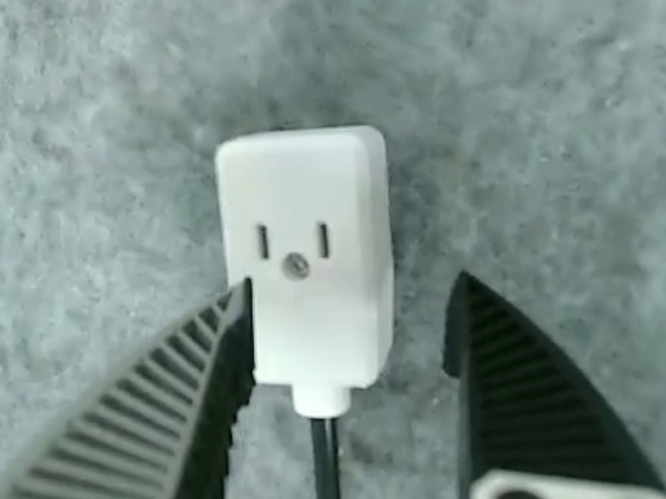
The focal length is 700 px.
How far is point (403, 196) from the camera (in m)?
0.15
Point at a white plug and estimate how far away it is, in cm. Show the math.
Position in the image: (302, 192)
Opposite edges: (298, 130), (319, 417)
Span in the image = sqrt((319 - 298)^2 + (417 - 130)^2) = 288 px
Physical span ≈ 5.2 cm
Depth = focal length * physical span / span in the image = 700 * 5.2 / 288 = 12.6 cm
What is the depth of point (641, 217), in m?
0.13
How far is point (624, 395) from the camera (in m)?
0.14
